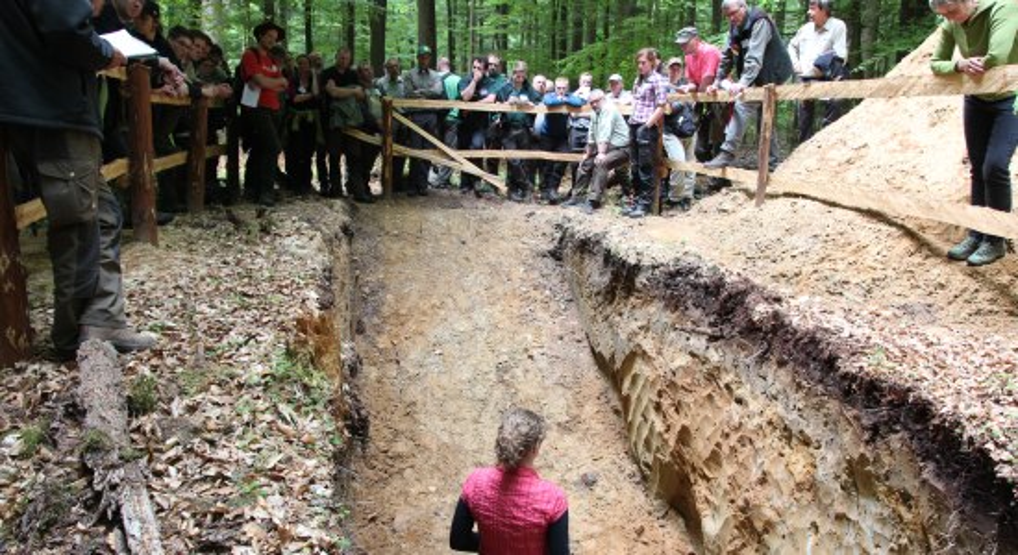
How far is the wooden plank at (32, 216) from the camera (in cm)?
451.6
